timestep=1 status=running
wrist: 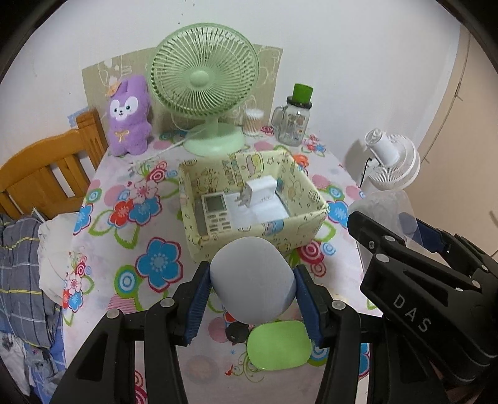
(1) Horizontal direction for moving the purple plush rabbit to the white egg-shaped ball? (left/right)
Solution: Right.
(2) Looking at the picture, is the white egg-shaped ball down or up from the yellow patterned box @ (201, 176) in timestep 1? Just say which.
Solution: Down.
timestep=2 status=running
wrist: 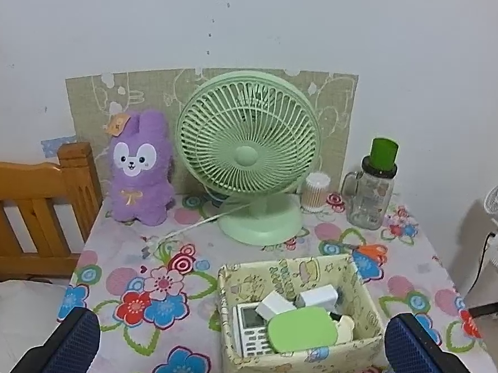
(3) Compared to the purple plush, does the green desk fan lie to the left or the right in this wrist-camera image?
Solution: Right.
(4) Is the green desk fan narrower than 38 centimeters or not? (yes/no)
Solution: Yes.
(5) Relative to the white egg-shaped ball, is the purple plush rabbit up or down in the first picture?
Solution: Up.
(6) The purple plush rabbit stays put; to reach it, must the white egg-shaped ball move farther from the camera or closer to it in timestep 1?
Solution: Farther.
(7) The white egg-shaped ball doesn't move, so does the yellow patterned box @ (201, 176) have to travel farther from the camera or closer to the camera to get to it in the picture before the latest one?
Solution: Closer.
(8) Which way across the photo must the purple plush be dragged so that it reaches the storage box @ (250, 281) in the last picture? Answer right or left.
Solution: Right.
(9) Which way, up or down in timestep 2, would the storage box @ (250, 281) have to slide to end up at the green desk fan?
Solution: Up.
